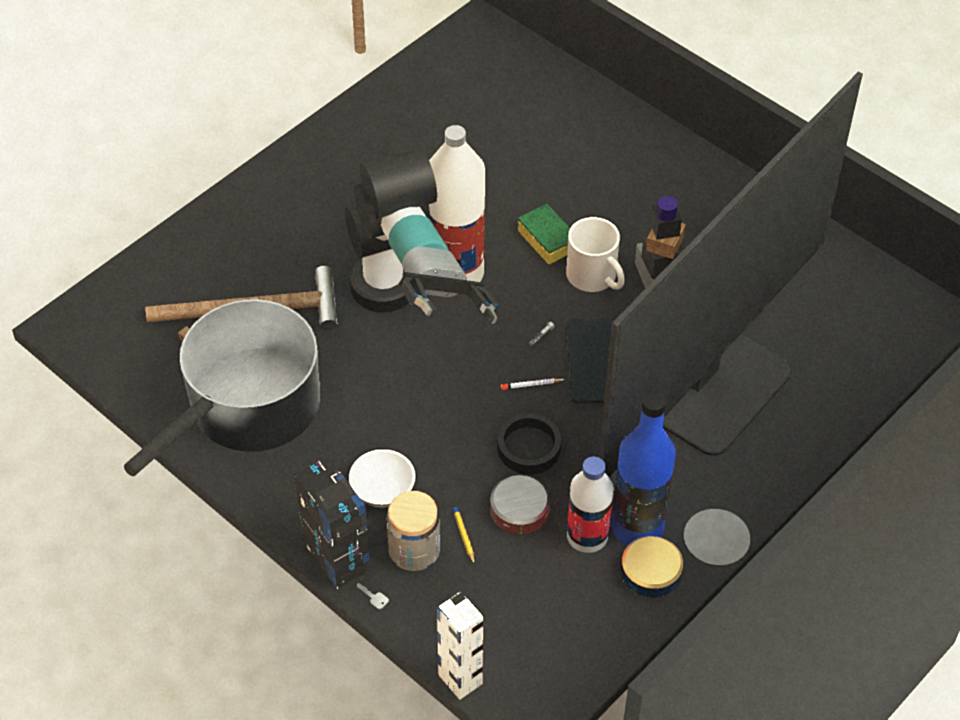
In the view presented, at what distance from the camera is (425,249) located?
252.5 centimetres

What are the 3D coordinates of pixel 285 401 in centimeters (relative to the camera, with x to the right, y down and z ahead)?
(-28.0, 6.0, 265.5)

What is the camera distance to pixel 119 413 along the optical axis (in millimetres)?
2769

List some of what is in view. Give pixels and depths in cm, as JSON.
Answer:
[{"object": "can", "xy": [519, 504], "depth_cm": 263.1}, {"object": "bottle", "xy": [460, 201], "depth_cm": 275.1}]

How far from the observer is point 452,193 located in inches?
107.75

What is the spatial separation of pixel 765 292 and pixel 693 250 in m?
0.39

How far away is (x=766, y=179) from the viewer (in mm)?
2495

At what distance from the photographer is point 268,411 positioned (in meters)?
2.65

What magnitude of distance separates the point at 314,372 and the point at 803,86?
7.108 feet

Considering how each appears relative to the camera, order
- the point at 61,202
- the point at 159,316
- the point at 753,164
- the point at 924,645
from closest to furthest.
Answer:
the point at 159,316 → the point at 753,164 → the point at 924,645 → the point at 61,202

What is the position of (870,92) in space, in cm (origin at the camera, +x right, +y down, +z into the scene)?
(94.5, -64.7, 446.4)

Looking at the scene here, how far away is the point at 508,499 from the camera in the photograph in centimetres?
263.6

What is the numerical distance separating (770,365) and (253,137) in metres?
1.91

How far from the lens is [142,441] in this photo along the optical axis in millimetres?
2742

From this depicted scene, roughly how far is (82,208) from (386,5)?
3.171ft

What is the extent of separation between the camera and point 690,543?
8.624 feet

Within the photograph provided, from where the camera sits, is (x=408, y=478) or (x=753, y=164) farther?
(x=753, y=164)
